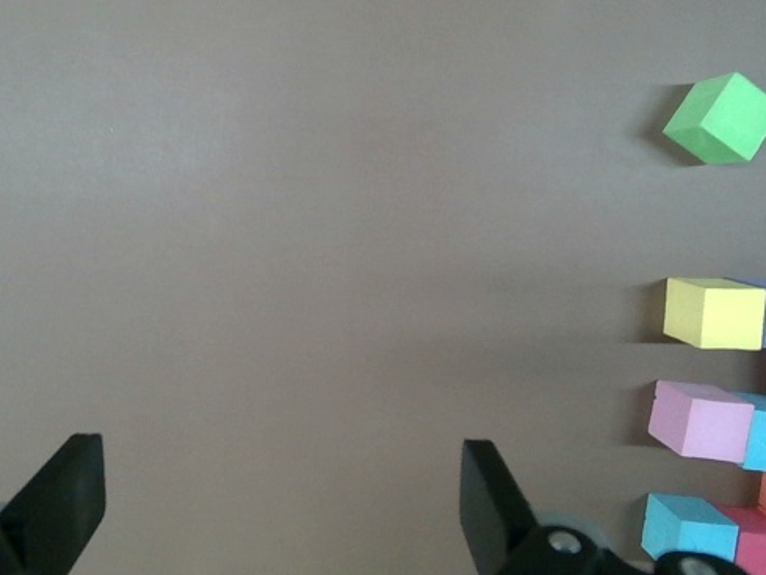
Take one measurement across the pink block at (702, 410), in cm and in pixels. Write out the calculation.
Real size ≈ 7.5 cm
Edge pixels: (694, 456), (707, 385)
Apparent size = sqrt((707 - 694)^2 + (456 - 385)^2) = 72 px
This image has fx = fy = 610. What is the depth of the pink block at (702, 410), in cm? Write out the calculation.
Depth = focal length * real size / apparent size = 610 * 7.5 / 72 = 63.5 cm
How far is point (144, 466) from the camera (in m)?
0.65
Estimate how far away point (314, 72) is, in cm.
61.7
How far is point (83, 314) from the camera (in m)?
0.64
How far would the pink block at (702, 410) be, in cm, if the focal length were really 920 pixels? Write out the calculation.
Depth = focal length * real size / apparent size = 920 * 7.5 / 72 = 95.8 cm
